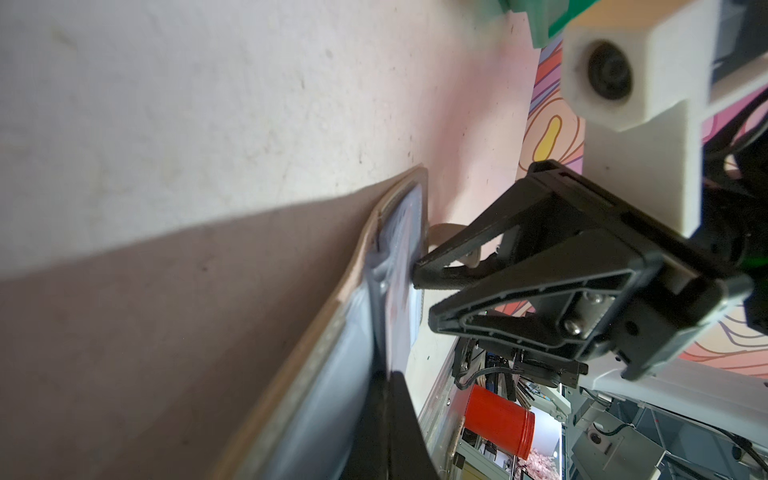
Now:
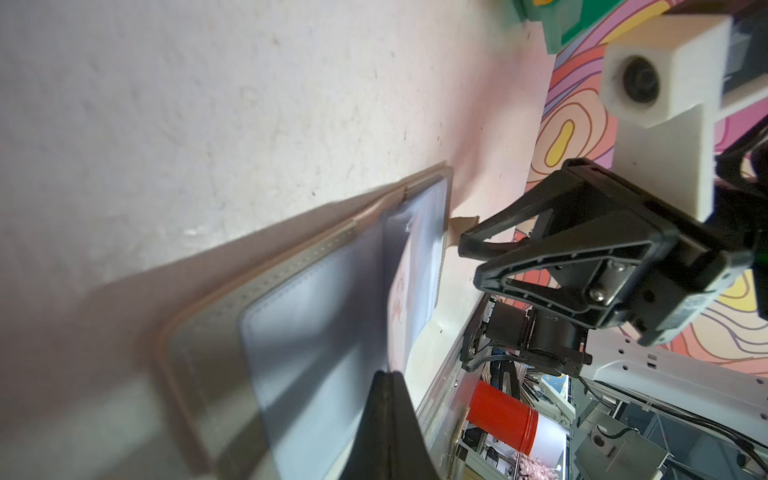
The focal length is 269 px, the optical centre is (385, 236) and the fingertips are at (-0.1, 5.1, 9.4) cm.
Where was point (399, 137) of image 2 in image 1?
[353, 161]
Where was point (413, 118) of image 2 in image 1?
[371, 134]
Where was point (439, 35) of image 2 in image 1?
[399, 27]
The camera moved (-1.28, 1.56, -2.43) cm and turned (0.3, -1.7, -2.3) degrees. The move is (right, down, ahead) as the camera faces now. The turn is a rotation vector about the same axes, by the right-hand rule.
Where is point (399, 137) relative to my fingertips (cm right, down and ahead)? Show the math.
Same point in image 1: (353, 161)
Lens distortion: small
With the camera's turn undone = (353, 161) rotated by (-0.3, 1.7, 2.3) degrees = (364, 162)
Parallax in x = 364 - 399 = -35 px
Pixels from centre = 364 - 385 = -21 px
Depth = (focal length × move right - pixels from centre × move ahead) / parallax = (269 × (-1.28) - (-21) × (-2.43)) / (-35) = (-344.32 - 51.03) / (-35) = -395.35 / (-35) = 11.3 cm
Right of the camera ≈ 0.6 cm
Down from the camera ≈ -3.9 cm
Offset = (right, down, depth) - fingertips = (0.6, -3.9, 11.3) - (-0.1, 5.1, 9.4) = (0.7, -9.0, 1.9) cm
Between the fingers? no
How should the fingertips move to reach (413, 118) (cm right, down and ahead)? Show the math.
Same point in image 1: (371, 134)
Lens distortion: small
With the camera's turn undone = (371, 134) rotated by (-0.3, 1.7, 2.3) degrees = (383, 135)
Parallax in x = 383 - 413 = -30 px
Pixels from centre = 383 - 385 = -2 px
Depth = (focal length × move right - pixels from centre × move ahead) / parallax = (269 × (-1.28) - (-2) × (-2.43)) / (-30) = (-344.32 - 4.86) / (-30) = -349.18 / (-30) = 11.6 cm
Right of the camera ≈ 1.2 cm
Down from the camera ≈ -4.8 cm
Offset = (right, down, depth) - fingertips = (1.2, -4.8, 11.6) - (-0.1, 5.1, 9.4) = (1.3, -9.9, 2.2) cm
Between the fingers? no
